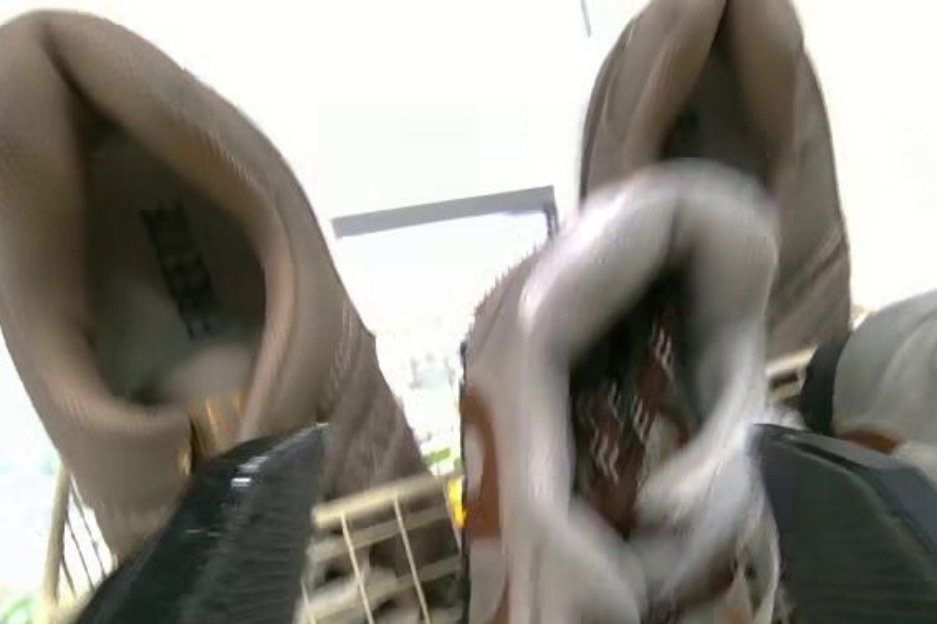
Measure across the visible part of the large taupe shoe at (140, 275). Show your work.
True size ≈ 7.2 cm
Endpoints: (3, 330), (309, 208)
Apparent size = √((309 - 3)² + (330 - 208)²) = 329 px
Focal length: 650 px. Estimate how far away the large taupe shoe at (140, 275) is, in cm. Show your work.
Distance = focal length × true size / apparent size = 650 × 7.2 / 329 = 14.2 cm
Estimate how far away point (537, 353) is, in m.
0.098
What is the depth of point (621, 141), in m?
0.174
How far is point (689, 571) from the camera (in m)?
0.095
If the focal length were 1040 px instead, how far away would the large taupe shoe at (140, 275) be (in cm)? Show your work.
Distance = focal length × true size / apparent size = 1040 × 7.2 / 329 = 22.8 cm
